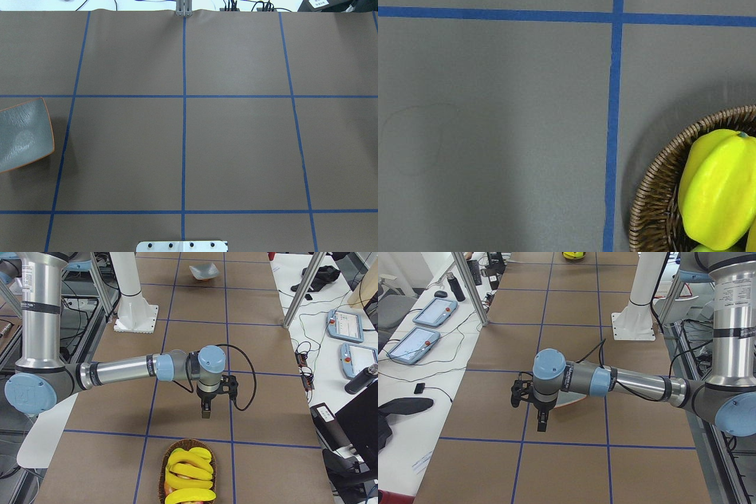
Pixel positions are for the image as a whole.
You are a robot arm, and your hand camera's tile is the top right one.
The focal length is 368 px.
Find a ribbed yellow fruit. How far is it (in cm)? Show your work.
Location: (724, 191)
Endpoints: (702, 244), (740, 131)
Apparent size = √((740 − 702)² + (244 − 131)²) = 119 px
True size ≈ 9.7 cm
Depth = focal length × true size / apparent size = 368 × 9.7 / 119 = 30.0 cm
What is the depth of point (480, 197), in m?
0.368
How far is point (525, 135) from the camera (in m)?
0.365
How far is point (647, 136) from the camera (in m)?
0.360
